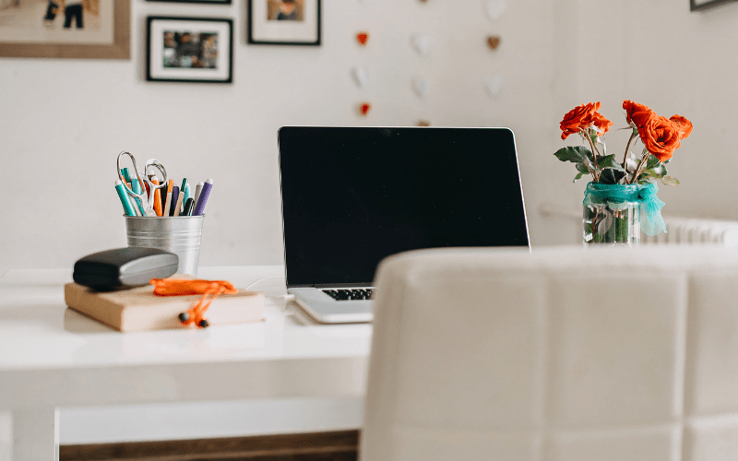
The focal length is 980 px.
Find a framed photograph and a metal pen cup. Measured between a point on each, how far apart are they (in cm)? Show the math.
Framed photograph: pixel (189, 50), depth ≈ 248.2 cm
Metal pen cup: pixel (169, 237), depth ≈ 148.2 cm
Offset across the image ≈ 49.0 cm
Depth offset = 248.2 - 148.2 = 100.0 cm
Total distance = √(offset across the image² + depth offset²) = √(49.0² + 100.0²) = 111.4 cm
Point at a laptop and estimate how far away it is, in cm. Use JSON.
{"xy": [388, 204], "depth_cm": 155.7}
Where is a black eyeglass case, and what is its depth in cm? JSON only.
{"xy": [124, 267], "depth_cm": 126.9}
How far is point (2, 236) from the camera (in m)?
2.446
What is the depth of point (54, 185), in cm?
245.5
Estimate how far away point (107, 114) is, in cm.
246.4
